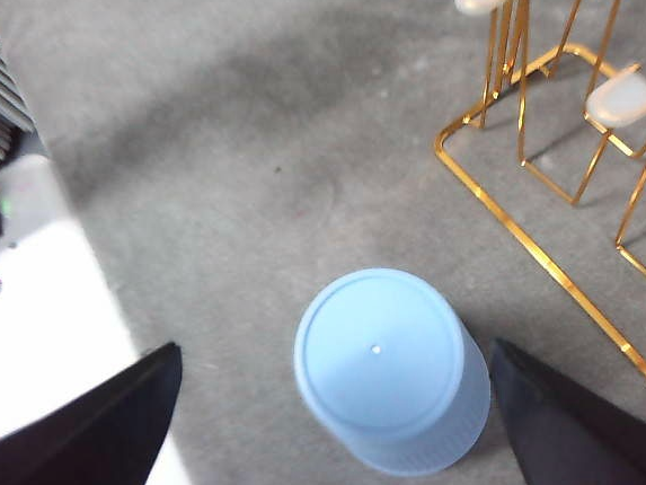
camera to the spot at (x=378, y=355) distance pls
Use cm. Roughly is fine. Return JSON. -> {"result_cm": 21}
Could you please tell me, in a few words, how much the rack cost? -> Sorry, the photo can't show that.
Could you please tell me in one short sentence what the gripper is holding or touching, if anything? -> The gripper doesn't appear to be holding anything, though its open fingers are on either side of a light blue, round object.
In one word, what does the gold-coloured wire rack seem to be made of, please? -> Metal
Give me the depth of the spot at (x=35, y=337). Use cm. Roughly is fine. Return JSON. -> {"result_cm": 38}
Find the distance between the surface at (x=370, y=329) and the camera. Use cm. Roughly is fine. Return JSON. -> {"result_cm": 21}
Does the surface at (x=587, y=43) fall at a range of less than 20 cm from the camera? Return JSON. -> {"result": false}
